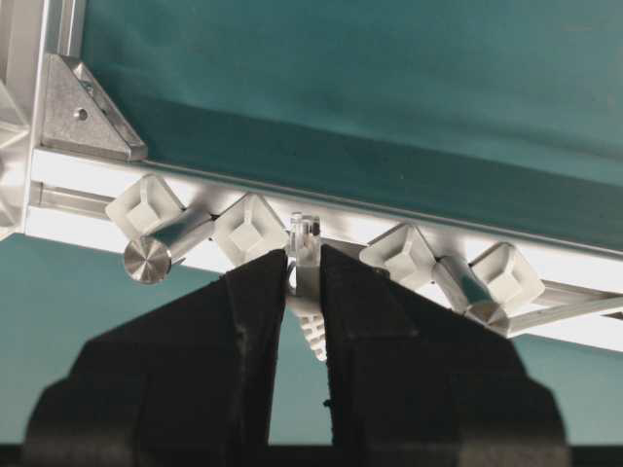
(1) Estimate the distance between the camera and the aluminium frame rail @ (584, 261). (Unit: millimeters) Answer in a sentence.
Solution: Measured from the camera, the aluminium frame rail @ (584, 261) is 198 mm away.
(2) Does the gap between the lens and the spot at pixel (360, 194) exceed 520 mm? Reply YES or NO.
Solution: NO
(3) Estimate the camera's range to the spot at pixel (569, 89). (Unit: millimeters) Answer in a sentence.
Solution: Measured from the camera, the spot at pixel (569, 89) is 218 mm away.
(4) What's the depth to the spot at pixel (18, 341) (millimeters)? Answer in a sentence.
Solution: The camera depth at the spot at pixel (18, 341) is 245 mm.
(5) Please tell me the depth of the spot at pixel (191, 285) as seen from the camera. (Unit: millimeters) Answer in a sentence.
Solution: The range from the camera to the spot at pixel (191, 285) is 238 mm.
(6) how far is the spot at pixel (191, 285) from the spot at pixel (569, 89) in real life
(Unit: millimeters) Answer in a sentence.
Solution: The spot at pixel (191, 285) lies at a distance from the spot at pixel (569, 89) of about 152 mm.
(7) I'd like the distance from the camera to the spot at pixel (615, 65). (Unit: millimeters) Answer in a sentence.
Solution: The camera depth at the spot at pixel (615, 65) is 216 mm.
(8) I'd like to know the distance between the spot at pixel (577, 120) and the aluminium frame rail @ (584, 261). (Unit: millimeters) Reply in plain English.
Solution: Straight-line distance, the spot at pixel (577, 120) to the aluminium frame rail @ (584, 261): 53 mm.
